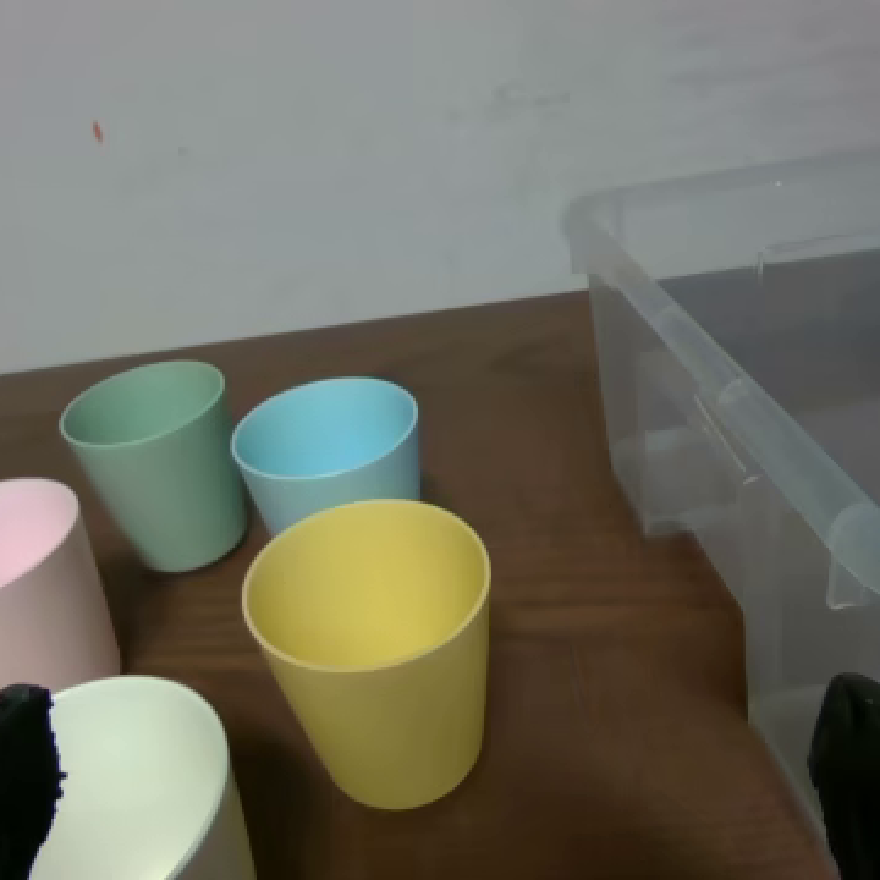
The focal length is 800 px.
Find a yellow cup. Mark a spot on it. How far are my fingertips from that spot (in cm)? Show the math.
Where the fingertips would meet: at (411, 723), depth ~ 9.5 cm
Yellow cup: at (367, 585), depth ~ 28.5 cm
Ahead = object depth - fingertip depth = 28.5 - 9.5 = 19.0 cm
Right of the fingertips ~ -1.7 cm
Down from the fingertips ~ 1.8 cm
Total distance = sqrt(ahead**2 + right**2 + down**2) = sqrt(19.0**2 + (-1.7)**2 + 1.8**2) = 19.2 cm
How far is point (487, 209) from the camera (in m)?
0.559
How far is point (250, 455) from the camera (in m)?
0.335
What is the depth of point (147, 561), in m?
0.389
